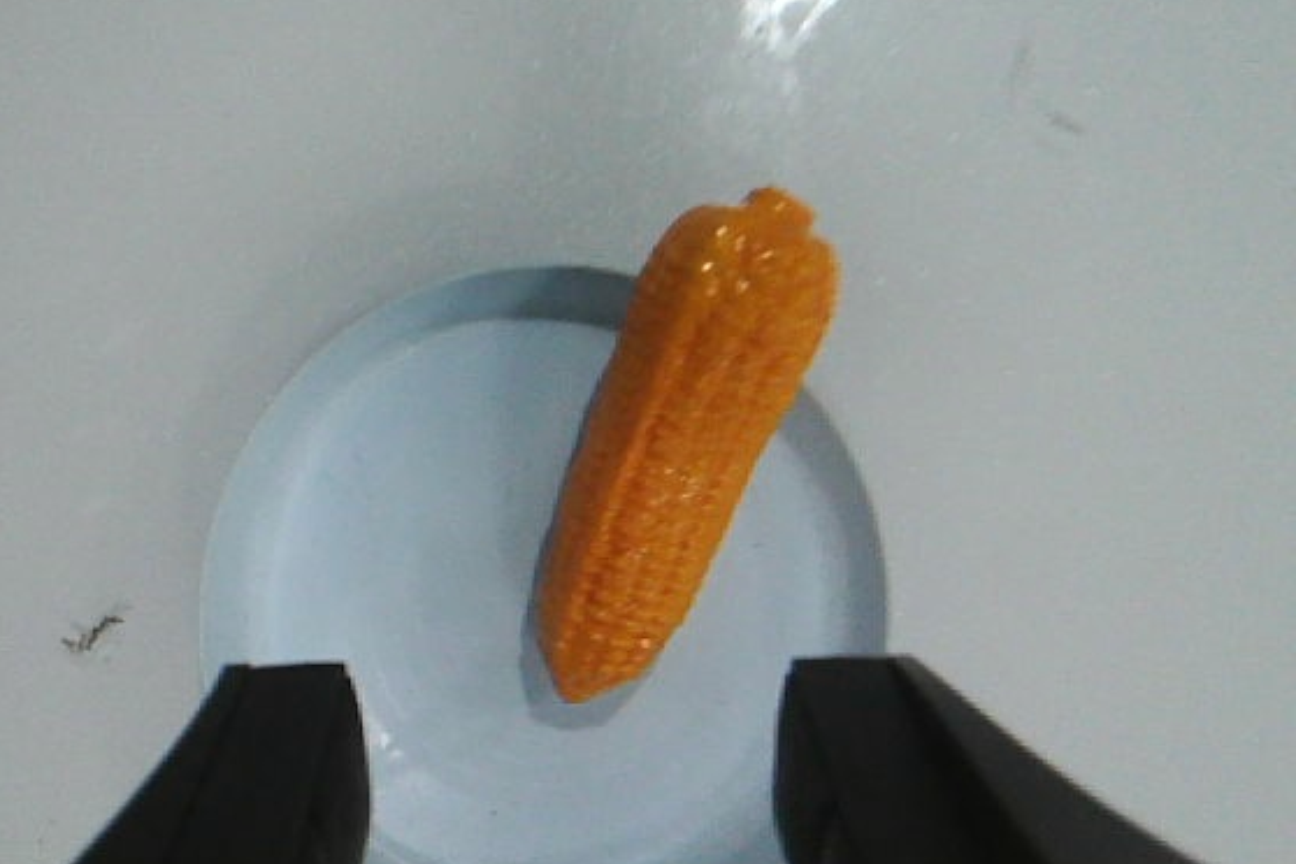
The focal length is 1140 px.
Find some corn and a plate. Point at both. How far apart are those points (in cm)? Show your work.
Corn: pixel (735, 291), depth ≈ 25.8 cm
Plate: pixel (549, 832), depth ≈ 31.6 cm
Gap in the image plane ≈ 14.8 cm
Depth gap = 31.6 − 25.8 = 5.8 cm
Distance = √(gap in the image plane² + depth gap²) = √(14.8² + 5.8²) = 15.9 cm
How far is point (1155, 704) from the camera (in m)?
0.320
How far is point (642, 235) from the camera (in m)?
0.331
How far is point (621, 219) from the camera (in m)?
0.331
